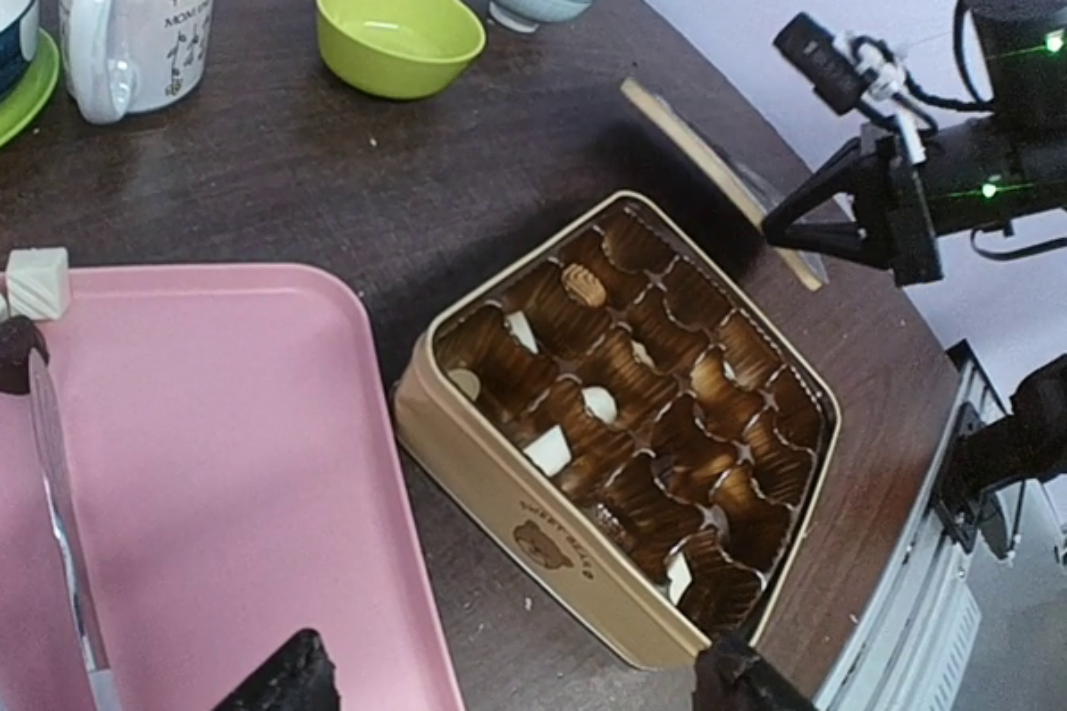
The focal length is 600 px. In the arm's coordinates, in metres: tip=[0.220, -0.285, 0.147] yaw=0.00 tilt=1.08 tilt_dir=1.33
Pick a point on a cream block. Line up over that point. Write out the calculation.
Cream block: pixel (36, 281)
Where the gripper would land: (367, 687)
Error right in the image ≈ -0.162 m
Error up in the image ≈ 0.119 m
Image right, in the arm's axes = (cos(yaw), sin(yaw)) = (cos(0.00), sin(0.00)) = (1.000, 0.000)
Image up, in the arm's axes = (-sin(yaw), cos(yaw)) = (0.000, 1.000)
Move = error right · image right + error up · image up = -0.162 · (1.000, 0.000) + 0.119 · (0.000, 1.000) = (-0.162, 0.119) m
Goal = tip + move = (0.220, -0.285) + (-0.162, 0.119) = (0.058, -0.166) m
Length of the move = √((-0.162)² + 0.119²) = 0.201 m
Lined up already (within 0.02 m)? 0.201 ≥ 0.02, so no
